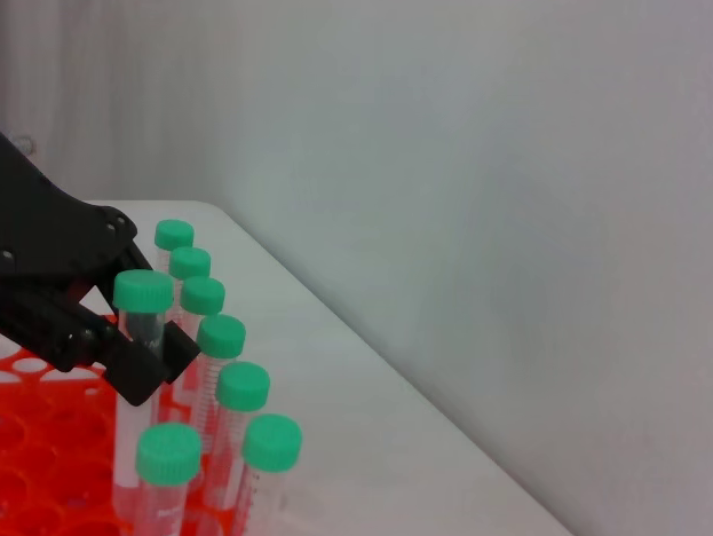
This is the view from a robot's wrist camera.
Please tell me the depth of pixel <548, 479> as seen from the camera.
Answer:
16.7 inches
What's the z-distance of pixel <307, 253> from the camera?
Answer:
24.5 inches
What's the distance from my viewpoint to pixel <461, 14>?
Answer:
17.8 inches
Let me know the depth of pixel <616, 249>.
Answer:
14.7 inches
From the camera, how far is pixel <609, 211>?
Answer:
14.8 inches
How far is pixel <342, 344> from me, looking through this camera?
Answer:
21.5 inches
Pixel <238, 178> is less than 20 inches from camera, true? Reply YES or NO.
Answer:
NO
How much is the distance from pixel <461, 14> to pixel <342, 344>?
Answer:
10.1 inches
